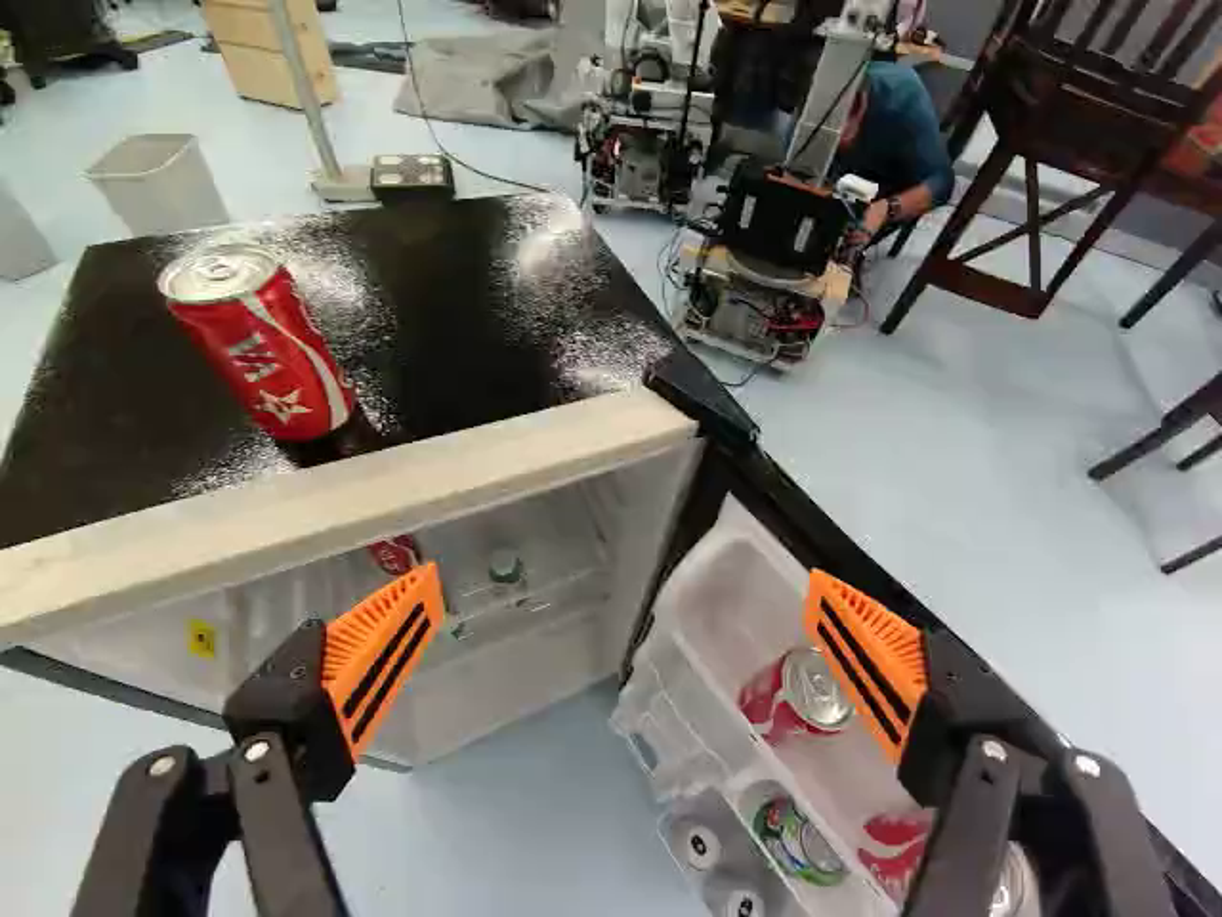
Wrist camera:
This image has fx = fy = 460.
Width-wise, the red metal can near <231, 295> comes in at 6 centimeters.
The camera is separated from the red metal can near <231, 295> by 24 centimeters.
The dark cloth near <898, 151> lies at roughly 151 centimeters from the camera.
